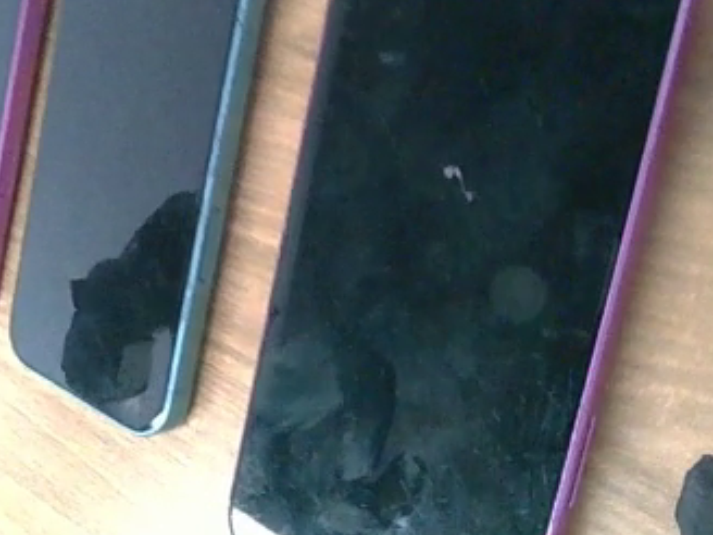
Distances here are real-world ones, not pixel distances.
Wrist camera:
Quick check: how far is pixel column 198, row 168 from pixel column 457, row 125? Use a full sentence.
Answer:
The direct distance between pixel column 198, row 168 and pixel column 457, row 125 works out to 0.066 meters.
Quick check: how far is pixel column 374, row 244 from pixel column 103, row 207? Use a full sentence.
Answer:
The direct distance between pixel column 374, row 244 and pixel column 103, row 207 works out to 0.083 meters.
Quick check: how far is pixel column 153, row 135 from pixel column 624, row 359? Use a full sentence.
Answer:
The direct distance between pixel column 153, row 135 and pixel column 624, row 359 works out to 0.119 meters.
